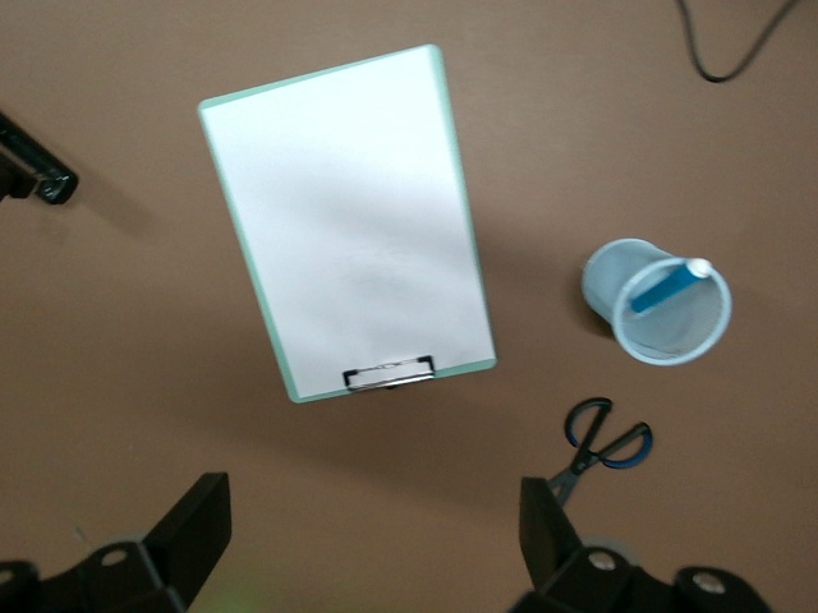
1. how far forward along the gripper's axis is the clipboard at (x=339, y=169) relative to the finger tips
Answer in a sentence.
Ignoring sideways offset, the clipboard at (x=339, y=169) is ahead of the fingertips along the gripper's pointing direction by 0.314 metres.
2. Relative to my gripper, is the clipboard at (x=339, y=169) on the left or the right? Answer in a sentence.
Relative to the end effector, the clipboard at (x=339, y=169) falls on the left.
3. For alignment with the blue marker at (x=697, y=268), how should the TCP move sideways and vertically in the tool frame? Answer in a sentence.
For a straight-on approach to the blue marker at (x=697, y=268), shift the end effector 0.221 metres right and 0.066 metres up.
